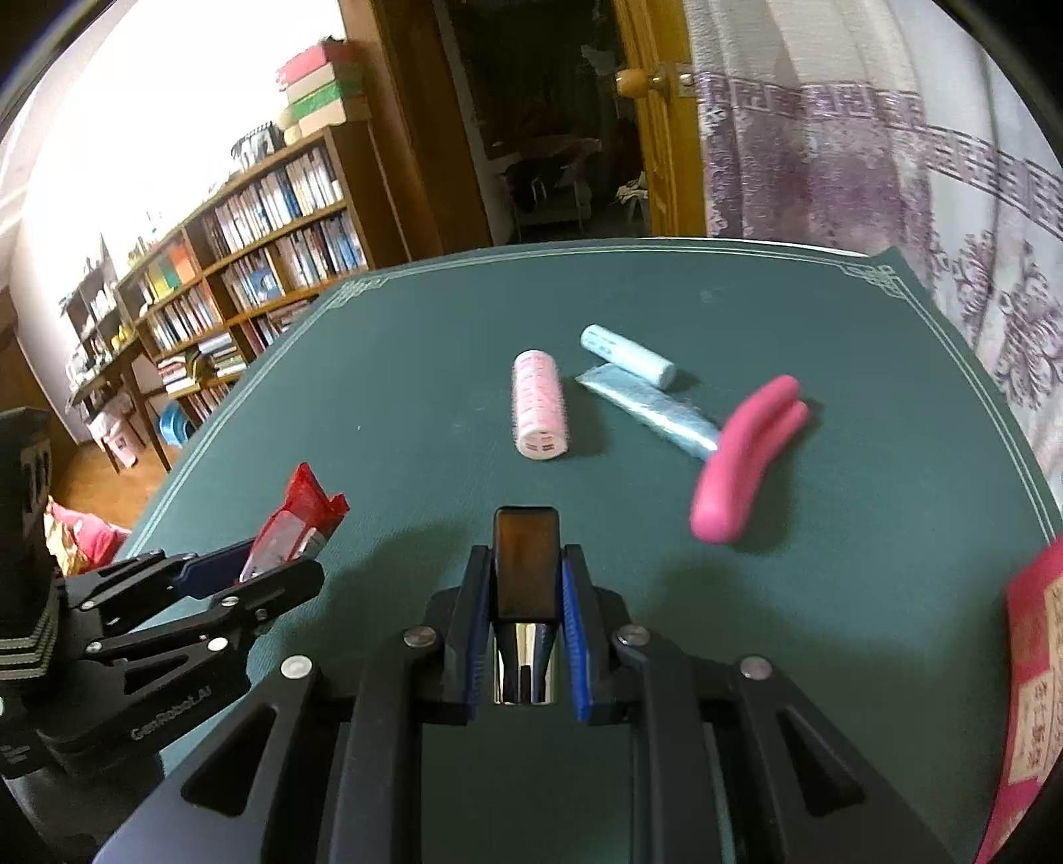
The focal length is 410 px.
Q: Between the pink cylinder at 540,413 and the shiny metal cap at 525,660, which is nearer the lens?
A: The shiny metal cap
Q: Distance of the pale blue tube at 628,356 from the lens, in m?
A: ~0.241 m
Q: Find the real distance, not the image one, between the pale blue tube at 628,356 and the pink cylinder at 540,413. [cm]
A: ~7.4 cm
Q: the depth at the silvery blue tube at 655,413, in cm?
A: ~21.0 cm
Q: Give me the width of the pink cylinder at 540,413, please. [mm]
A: ~29 mm
